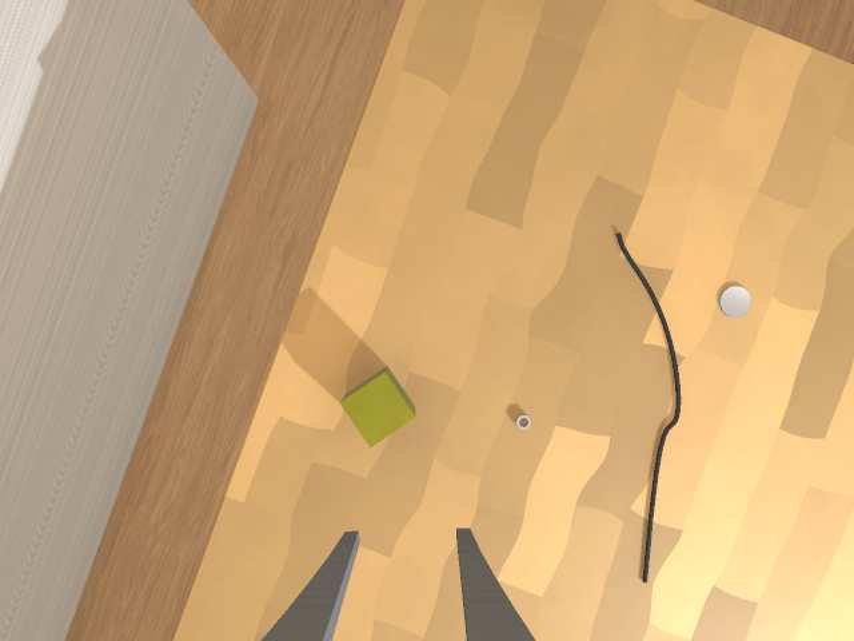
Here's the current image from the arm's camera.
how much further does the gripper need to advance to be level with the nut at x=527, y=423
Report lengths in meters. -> 0.218m.
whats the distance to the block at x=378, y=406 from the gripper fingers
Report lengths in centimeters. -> 18.7cm.
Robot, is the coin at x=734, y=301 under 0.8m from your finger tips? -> Yes.
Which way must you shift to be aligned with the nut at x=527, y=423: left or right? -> Right.
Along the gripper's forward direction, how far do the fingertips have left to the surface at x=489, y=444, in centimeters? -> 22.1cm.
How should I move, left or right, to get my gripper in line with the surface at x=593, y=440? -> Right.
